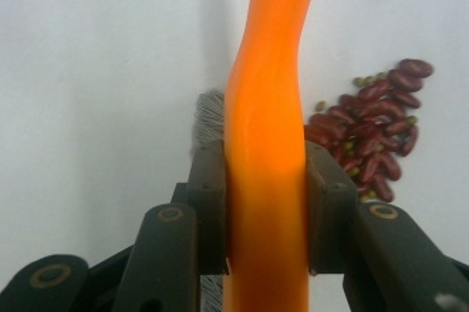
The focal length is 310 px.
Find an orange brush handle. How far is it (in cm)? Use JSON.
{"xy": [266, 290], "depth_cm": 7.9}
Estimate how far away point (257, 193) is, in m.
0.080
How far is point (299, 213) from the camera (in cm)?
8.1
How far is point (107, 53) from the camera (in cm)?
15.1
